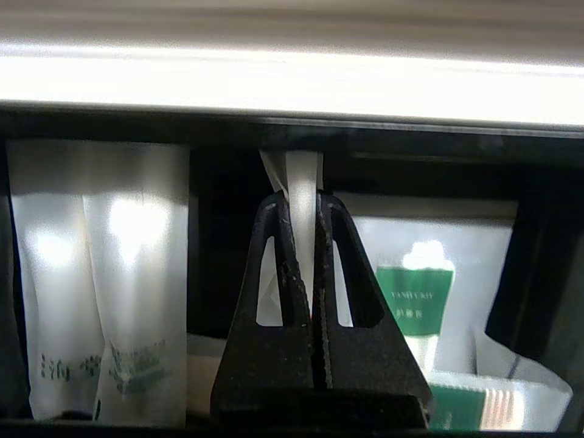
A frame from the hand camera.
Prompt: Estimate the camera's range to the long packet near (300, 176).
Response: approx. 11.9 centimeters

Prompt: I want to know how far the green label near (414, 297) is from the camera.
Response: approx. 15.0 centimeters

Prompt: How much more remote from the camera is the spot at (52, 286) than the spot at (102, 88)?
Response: approx. 5.1 centimeters

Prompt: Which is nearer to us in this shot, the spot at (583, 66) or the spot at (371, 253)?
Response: the spot at (583, 66)

